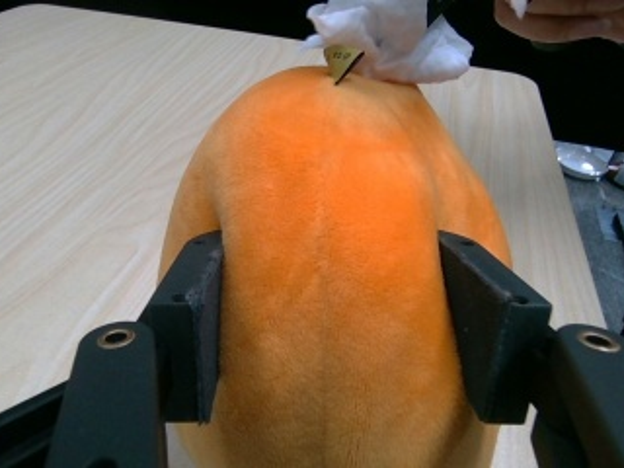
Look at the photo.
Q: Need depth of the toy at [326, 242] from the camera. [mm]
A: Roughly 82 mm.
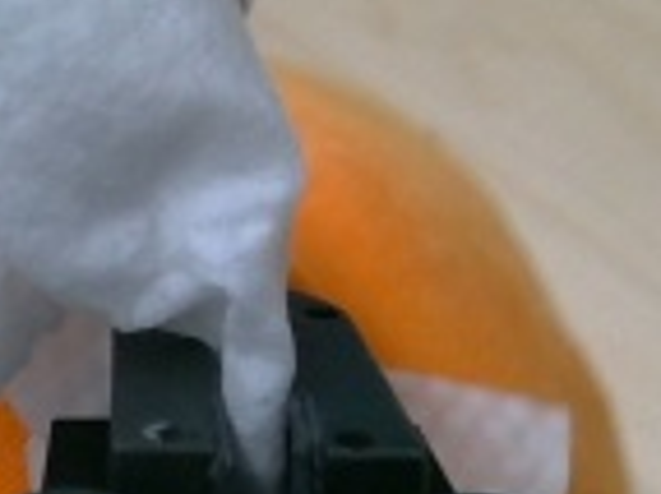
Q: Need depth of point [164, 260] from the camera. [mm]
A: Roughly 87 mm.
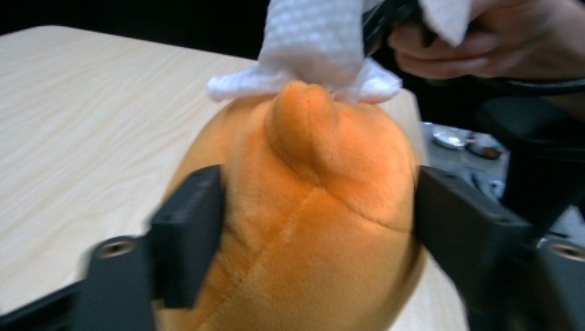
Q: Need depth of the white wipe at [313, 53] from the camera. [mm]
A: Roughly 98 mm.
